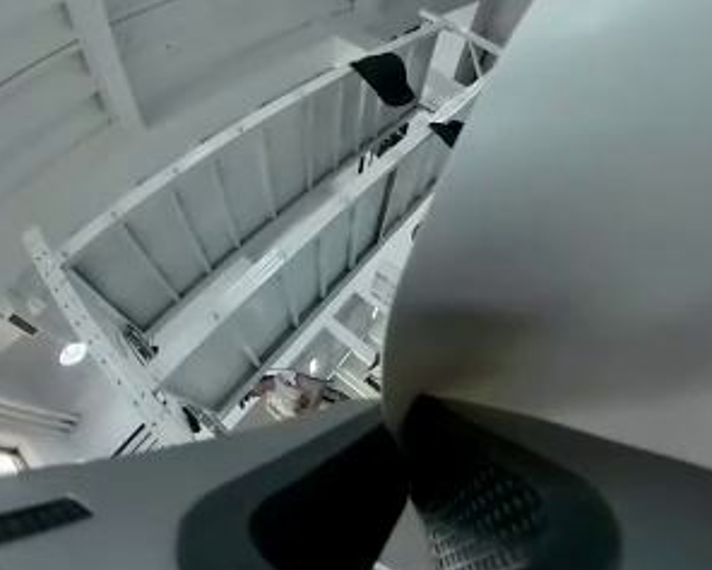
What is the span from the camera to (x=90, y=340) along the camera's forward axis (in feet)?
2.260

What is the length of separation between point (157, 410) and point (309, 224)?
1.691ft

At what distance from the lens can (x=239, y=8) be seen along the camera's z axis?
153.9 centimetres

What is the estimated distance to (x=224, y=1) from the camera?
1451 mm

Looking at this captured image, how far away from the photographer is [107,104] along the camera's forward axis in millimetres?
1350

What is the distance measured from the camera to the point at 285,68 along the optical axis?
1.989 metres

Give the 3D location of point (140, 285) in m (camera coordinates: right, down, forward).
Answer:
(-0.684, 0.015, 1.109)

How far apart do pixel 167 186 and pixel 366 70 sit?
0.734 meters

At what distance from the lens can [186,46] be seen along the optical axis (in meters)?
1.498

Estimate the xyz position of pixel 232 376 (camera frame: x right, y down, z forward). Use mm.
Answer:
(-380, 283, 1118)

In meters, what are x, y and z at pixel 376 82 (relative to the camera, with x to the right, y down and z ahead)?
(0.054, -0.682, 1.112)

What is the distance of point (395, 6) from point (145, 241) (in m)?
2.498

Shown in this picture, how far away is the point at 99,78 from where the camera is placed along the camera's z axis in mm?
1212

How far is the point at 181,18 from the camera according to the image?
4.463 ft

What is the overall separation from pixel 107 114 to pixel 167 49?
40.9cm

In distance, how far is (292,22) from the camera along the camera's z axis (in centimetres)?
185.8
